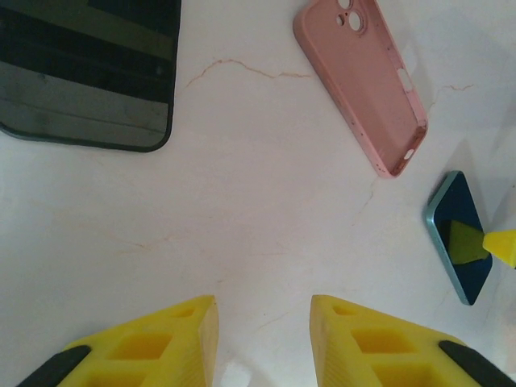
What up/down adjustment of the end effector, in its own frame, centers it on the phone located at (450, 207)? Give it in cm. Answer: Shift 7 cm down.
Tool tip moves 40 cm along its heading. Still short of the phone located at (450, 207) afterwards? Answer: no
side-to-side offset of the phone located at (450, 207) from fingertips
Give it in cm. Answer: Close to 18 cm right.
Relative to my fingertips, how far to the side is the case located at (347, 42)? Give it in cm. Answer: Probably 6 cm right.
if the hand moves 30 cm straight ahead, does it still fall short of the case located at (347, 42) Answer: no
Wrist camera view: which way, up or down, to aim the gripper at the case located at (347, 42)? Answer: Camera frame says up.
